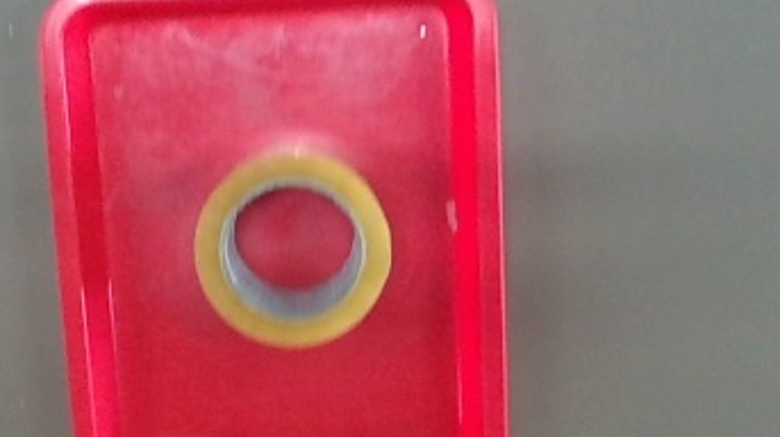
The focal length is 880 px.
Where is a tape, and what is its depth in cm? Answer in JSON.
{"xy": [271, 312], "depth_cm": 51.1}
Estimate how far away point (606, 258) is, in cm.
54.7
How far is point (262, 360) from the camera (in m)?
0.559
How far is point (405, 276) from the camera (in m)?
0.550
